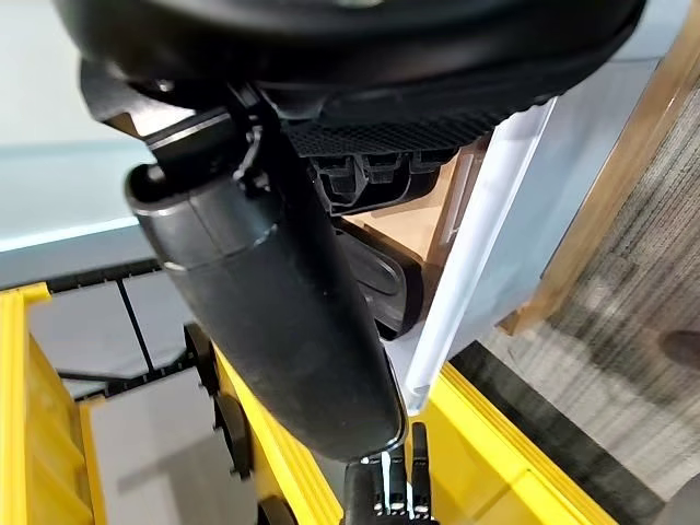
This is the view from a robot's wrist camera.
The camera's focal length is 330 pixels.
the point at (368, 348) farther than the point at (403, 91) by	3.6 centimeters
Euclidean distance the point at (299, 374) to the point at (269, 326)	1.6 centimeters
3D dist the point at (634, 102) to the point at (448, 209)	28.3 centimeters
